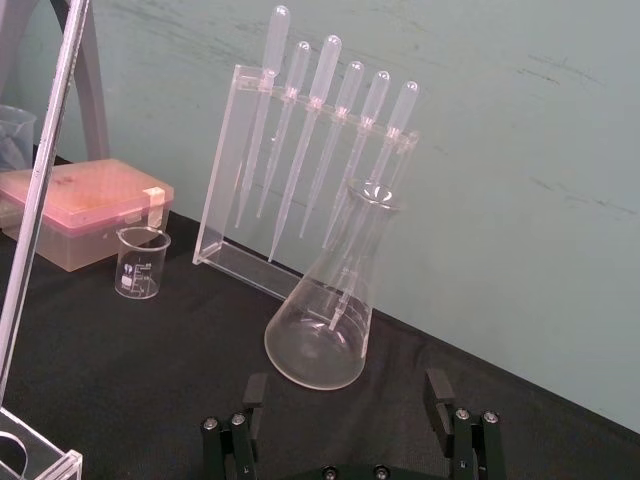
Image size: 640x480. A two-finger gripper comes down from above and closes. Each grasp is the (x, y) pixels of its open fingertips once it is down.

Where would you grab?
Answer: [[99, 264], [178, 270]]

